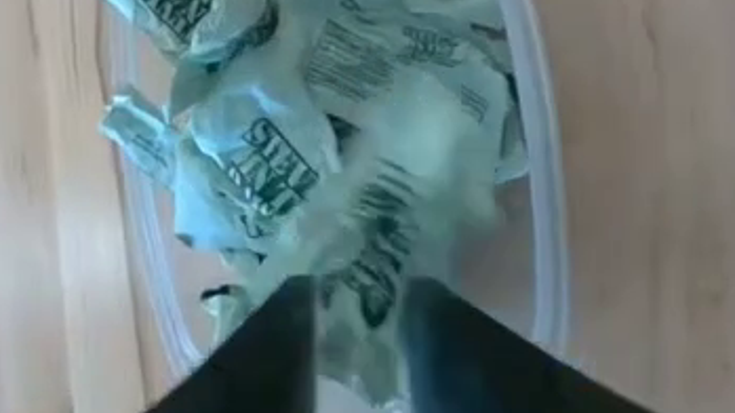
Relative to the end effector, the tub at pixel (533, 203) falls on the right.
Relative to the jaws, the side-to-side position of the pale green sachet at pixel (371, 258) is 0.4 cm to the right.
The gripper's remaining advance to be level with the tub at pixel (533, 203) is 5.0 cm.
